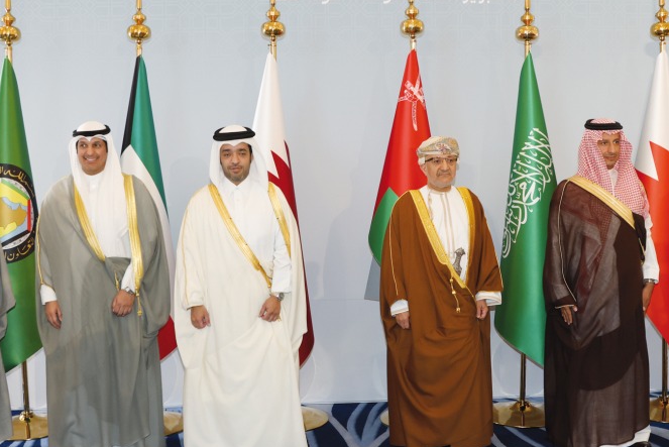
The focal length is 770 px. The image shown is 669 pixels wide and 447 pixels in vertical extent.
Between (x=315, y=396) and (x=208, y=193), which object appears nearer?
(x=208, y=193)

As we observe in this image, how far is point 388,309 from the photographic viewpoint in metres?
3.57

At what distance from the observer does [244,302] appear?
11.3 ft

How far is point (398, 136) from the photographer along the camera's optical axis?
4.05 m

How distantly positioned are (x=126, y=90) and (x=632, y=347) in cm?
297

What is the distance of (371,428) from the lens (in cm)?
400

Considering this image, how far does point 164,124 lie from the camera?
437cm

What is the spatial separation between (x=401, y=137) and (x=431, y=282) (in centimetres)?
88

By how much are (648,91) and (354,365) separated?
91.1 inches

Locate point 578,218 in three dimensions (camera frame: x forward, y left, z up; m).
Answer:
(3.58, -1.13, 0.02)

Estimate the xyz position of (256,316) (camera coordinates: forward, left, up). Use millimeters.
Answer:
(3448, 345, -412)

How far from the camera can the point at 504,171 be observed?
4454 millimetres

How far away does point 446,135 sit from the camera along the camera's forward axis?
4530 millimetres

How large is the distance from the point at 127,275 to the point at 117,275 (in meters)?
0.08

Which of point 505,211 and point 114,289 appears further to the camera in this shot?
point 505,211

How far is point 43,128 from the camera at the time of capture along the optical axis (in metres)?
4.34

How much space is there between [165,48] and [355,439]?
2356 millimetres

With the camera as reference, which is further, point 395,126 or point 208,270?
point 395,126

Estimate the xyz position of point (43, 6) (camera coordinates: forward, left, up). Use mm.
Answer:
(4307, 1623, 1213)

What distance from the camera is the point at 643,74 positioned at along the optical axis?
4.45m

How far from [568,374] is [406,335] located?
782 mm
